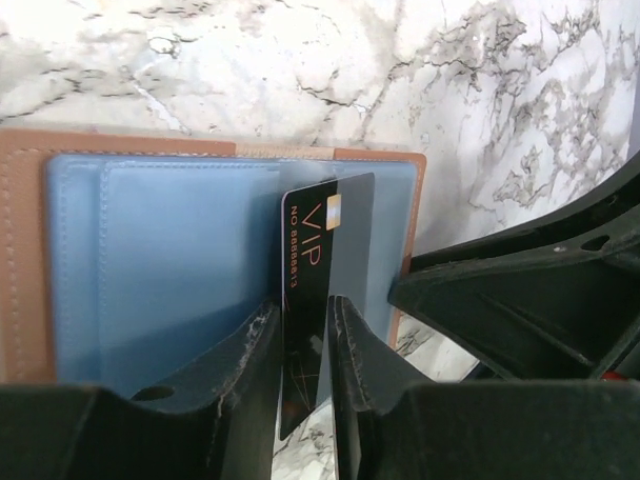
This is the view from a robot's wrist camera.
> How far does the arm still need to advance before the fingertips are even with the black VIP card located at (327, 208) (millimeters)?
approximately 22 millimeters
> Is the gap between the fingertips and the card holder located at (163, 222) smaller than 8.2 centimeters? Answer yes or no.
yes
